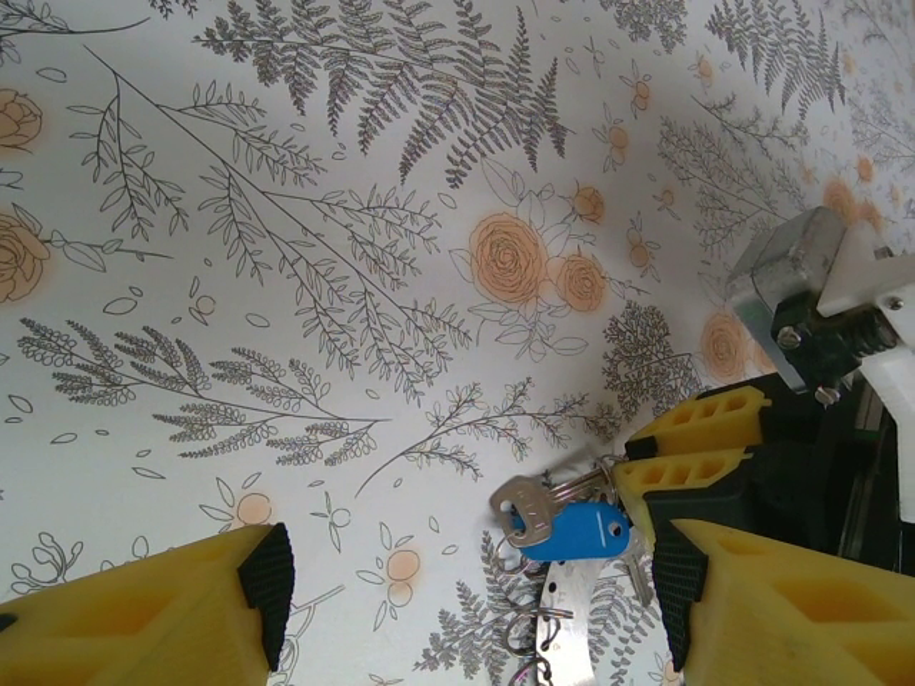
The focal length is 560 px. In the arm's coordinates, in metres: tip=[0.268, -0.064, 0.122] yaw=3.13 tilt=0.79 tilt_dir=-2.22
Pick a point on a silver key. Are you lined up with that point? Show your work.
Silver key: pixel (519, 496)
Where the gripper would land if lowered straight down: (304, 490)
Offset right in the image ≈ 0.084 m
Offset up in the image ≈ -0.007 m
Image right, in the arm's axes = (cos(yaw), sin(yaw)) = (cos(3.13), sin(3.13)) = (-1.000, 0.012)
Image up, in the arm's axes = (-sin(yaw), cos(yaw)) = (-0.012, -1.000)
Move = offset right × image right + offset up × image up = 0.084 × (-1.000, 0.012) + (-0.007) × (-0.012, -1.000) = (-0.084, 0.008) m
Goal = tip + move = (0.268, -0.064) + (-0.084, 0.008) = (0.184, -0.056) m
Length of the move = √((-0.084)² + 0.008²) = 0.084 m
Lined up (within 0.02 m)? 0.084 ≥ 0.02, so no
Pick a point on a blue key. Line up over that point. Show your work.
Blue key: pixel (589, 529)
Where the gripper would land if lowered straight down: (304, 490)
Offset right in the image ≈ 0.108 m
Offset up in the image ≈ -0.020 m
Image right, in the arm's axes = (cos(yaw), sin(yaw)) = (cos(3.13), sin(3.13)) = (-1.000, 0.012)
Image up, in the arm's axes = (-sin(yaw), cos(yaw)) = (-0.012, -1.000)
Move = offset right × image right + offset up × image up = 0.108 × (-1.000, 0.012) + (-0.020) × (-0.012, -1.000) = (-0.108, 0.021) m
Goal = tip + move = (0.268, -0.064) + (-0.108, 0.021) = (0.160, -0.043) m
Length of the move = √((-0.108)² + 0.021²) = 0.110 m
Lined up to begin with (within 0.02 m)? 0.110 ≥ 0.02, so no
